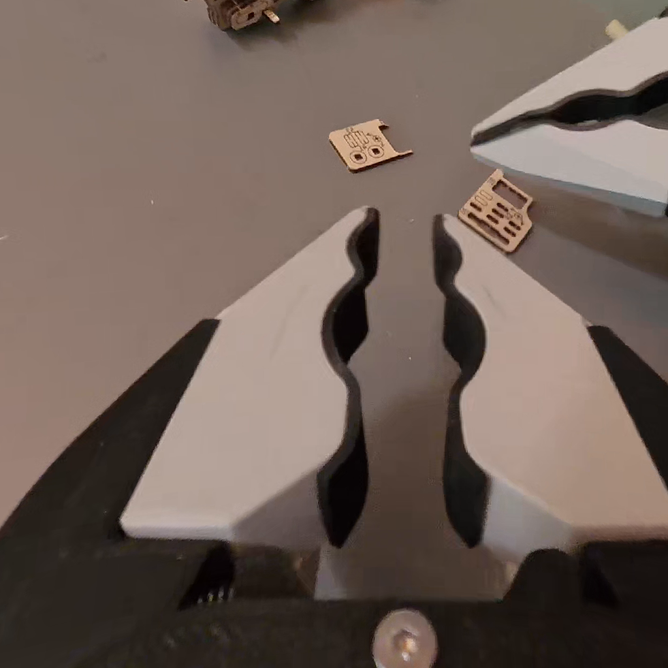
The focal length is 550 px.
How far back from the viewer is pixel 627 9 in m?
0.31

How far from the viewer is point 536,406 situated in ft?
0.26

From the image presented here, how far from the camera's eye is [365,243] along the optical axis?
0.13 m

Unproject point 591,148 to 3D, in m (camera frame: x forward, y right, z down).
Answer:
(0.144, 0.075, -0.054)

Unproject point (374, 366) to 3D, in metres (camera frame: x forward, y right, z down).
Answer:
(0.195, 0.016, 0.010)

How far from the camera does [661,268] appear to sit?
228 millimetres

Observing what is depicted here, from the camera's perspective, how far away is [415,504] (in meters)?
0.18

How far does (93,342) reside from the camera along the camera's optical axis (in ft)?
0.61

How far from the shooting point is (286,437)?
7.8cm

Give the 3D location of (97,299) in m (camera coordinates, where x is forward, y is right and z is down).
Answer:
(0.193, -0.075, -0.013)

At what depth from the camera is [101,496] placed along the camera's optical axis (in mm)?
75

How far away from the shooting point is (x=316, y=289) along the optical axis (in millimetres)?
105
